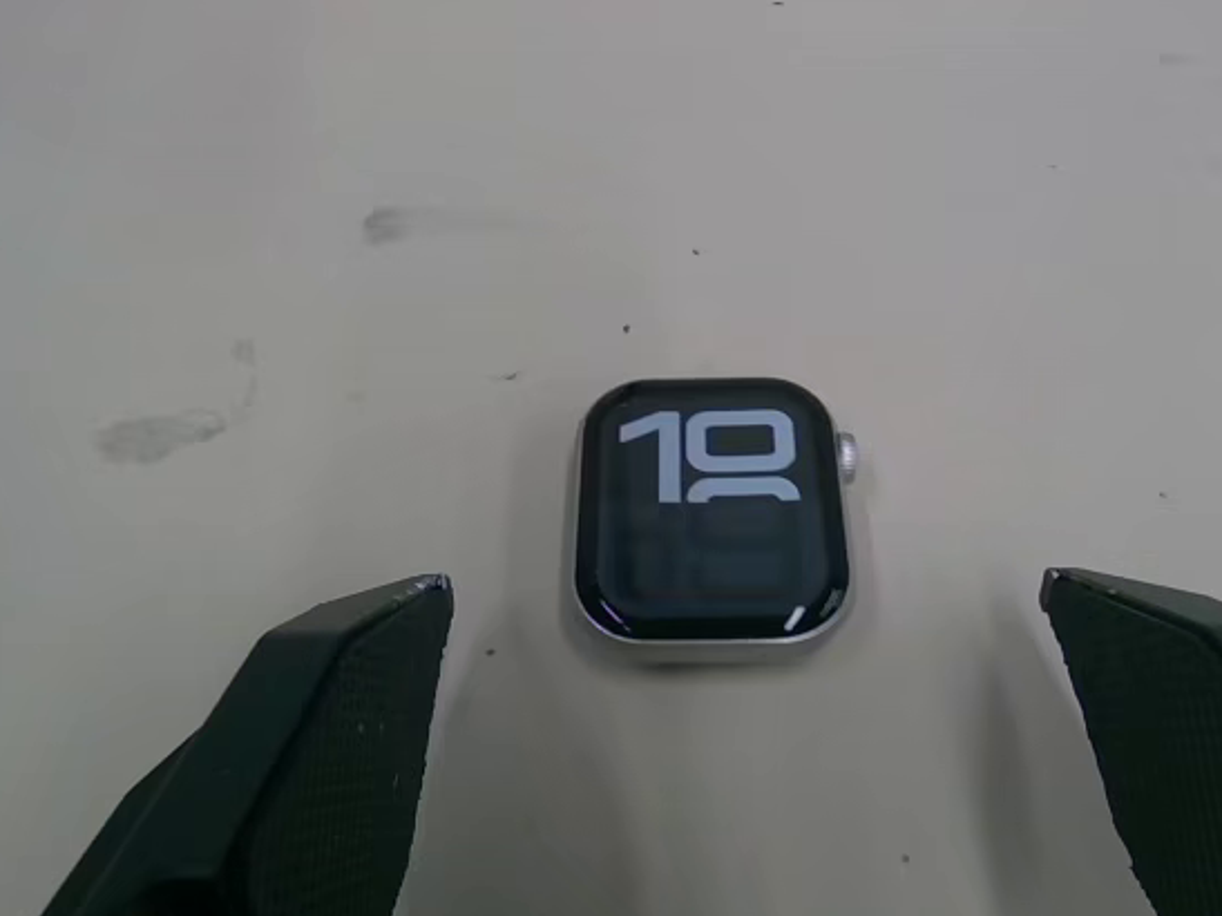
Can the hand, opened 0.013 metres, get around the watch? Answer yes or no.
no
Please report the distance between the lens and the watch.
0.107 metres
